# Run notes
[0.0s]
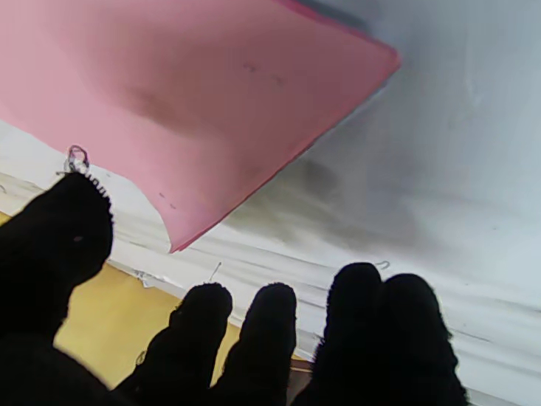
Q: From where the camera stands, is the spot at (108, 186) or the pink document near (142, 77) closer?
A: The pink document near (142, 77).
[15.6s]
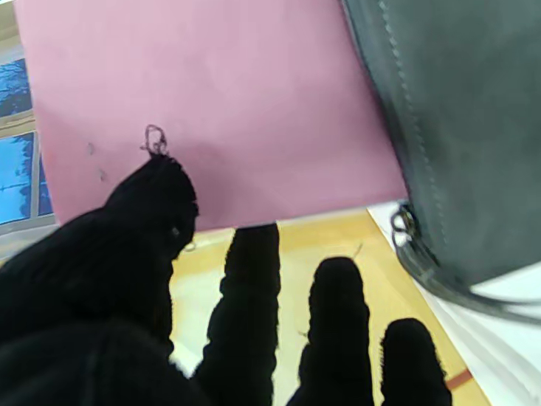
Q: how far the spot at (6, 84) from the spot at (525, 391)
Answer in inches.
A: 37.2 inches.
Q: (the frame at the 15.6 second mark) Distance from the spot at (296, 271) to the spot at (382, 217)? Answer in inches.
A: 5.9 inches.
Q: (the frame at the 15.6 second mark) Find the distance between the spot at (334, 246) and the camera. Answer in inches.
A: 22.3 inches.
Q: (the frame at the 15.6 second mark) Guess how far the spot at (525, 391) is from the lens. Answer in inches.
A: 16.0 inches.
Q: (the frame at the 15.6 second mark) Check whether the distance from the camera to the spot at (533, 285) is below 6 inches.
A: Nope.
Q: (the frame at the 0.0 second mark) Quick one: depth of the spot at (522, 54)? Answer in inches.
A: 3.6 inches.
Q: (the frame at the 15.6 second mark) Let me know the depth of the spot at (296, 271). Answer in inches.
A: 20.9 inches.
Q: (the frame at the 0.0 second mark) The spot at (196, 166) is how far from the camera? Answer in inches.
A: 6.2 inches.
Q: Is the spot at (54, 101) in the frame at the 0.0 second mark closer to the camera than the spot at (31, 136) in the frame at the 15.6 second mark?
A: Yep.
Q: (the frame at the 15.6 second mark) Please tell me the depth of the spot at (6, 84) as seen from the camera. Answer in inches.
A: 29.7 inches.
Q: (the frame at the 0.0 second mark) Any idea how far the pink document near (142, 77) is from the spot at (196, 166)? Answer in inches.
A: 1.6 inches.
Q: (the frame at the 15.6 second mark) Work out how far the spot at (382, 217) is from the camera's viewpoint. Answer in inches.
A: 23.3 inches.
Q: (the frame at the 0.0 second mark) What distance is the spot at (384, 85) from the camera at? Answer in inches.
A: 4.2 inches.
